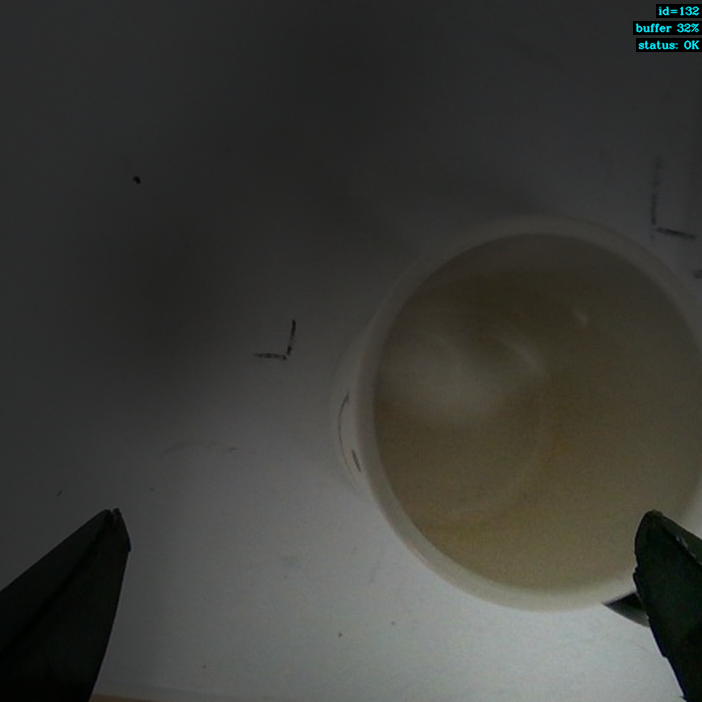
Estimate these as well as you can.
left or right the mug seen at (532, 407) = right
